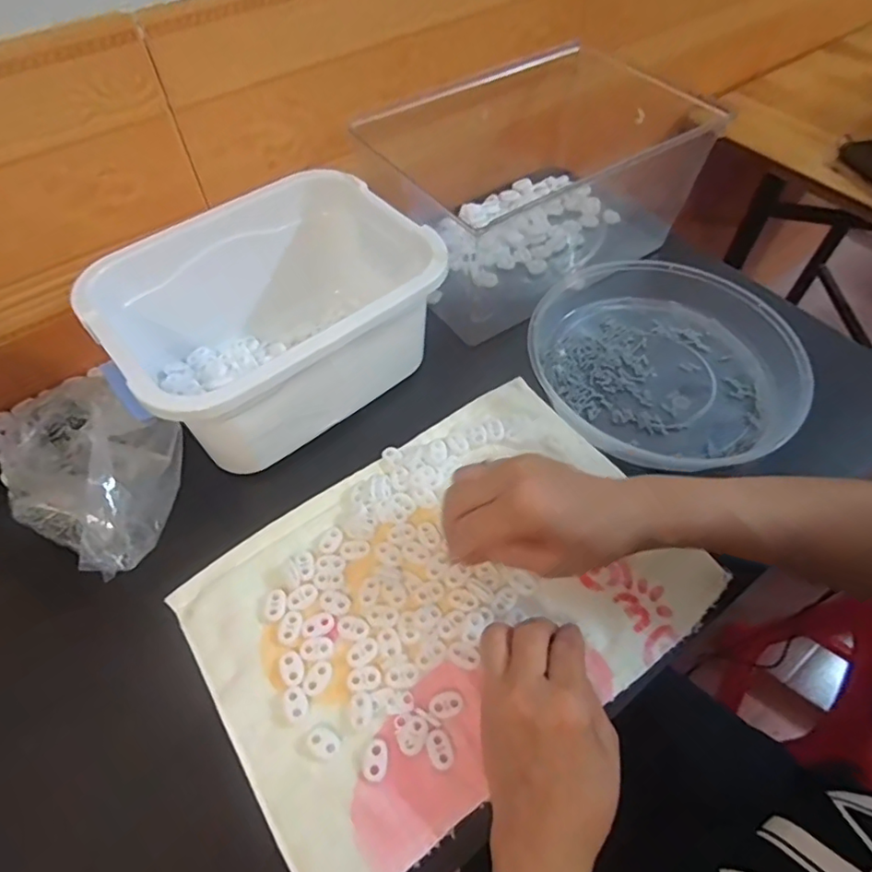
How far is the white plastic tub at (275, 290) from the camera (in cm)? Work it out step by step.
Opposite edges: (145, 409), (427, 226)
True span ≈ 28.4 cm
Span in pixels = sqrt((427 - 145)^2 + (409 - 226)^2) = 336 px
Focal length ≈ 560 px
Depth = focal length * true span / span in pixels = 560 * 28.4 / 336 = 47.3 cm
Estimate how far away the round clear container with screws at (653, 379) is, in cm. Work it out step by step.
Opposite edges: (531, 364), (811, 364)
True span ≈ 25.5 cm
Span in pixels = 811 - 531 = 280 px
Depth = focal length * true span / span in pixels = 560 * 25.5 / 280 = 51.0 cm
